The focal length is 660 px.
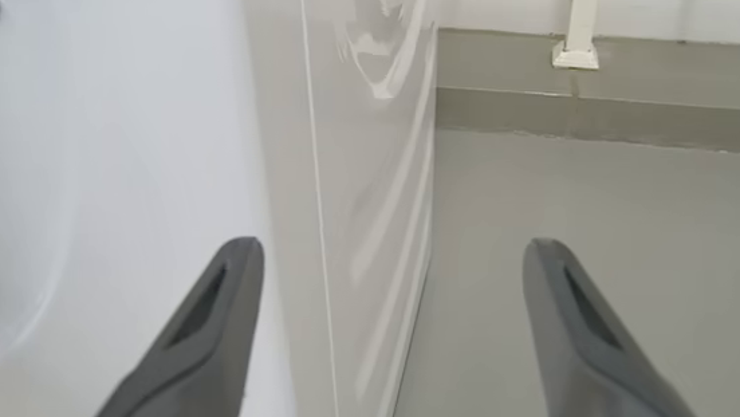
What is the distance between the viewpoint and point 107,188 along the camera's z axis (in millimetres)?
236

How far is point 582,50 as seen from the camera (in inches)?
43.97

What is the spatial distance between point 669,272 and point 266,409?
63.7 centimetres

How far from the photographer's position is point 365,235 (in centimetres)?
39.3

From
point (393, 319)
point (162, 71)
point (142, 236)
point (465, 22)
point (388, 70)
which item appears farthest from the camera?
point (465, 22)

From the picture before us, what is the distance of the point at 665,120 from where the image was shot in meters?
1.009

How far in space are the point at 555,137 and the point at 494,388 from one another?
53.9cm

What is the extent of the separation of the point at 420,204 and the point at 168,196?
1.426 ft

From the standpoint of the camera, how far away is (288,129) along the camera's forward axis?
0.235 meters

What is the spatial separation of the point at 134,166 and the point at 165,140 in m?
0.018

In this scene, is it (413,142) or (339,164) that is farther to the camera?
(413,142)

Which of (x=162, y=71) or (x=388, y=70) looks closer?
(x=162, y=71)

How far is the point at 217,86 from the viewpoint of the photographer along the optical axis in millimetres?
202

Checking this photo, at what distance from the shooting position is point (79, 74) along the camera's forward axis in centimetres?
21.1

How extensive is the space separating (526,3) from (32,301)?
1074 millimetres

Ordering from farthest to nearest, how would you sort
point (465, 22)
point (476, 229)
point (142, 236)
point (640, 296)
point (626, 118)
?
point (465, 22)
point (626, 118)
point (476, 229)
point (640, 296)
point (142, 236)

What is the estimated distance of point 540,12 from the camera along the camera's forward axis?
3.898 feet

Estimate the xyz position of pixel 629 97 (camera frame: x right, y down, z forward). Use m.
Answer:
(0.402, -0.173, 1.023)

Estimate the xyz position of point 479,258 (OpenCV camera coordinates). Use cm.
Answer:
(13.3, 6.2, 81.2)

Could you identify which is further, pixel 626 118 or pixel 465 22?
pixel 465 22

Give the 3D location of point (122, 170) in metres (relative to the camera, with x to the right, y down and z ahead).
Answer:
(-0.087, -0.013, 0.230)

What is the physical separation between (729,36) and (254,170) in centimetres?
121.6

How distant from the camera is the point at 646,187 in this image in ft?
3.086
